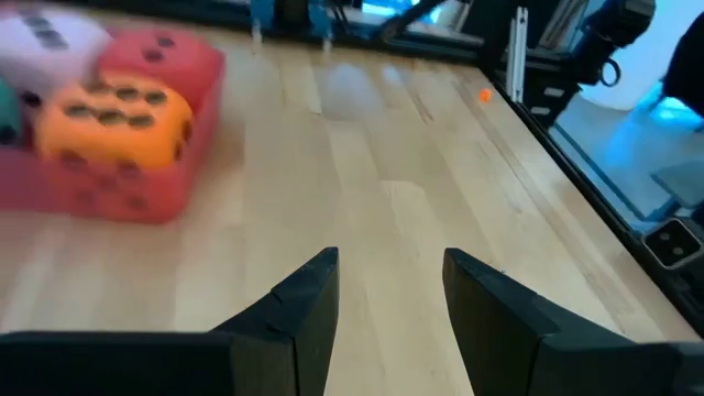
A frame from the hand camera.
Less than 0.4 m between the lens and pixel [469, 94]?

Nope.

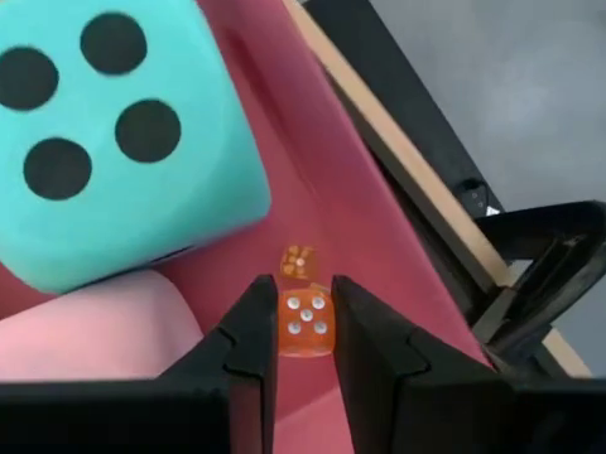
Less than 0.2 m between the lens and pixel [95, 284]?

Yep.

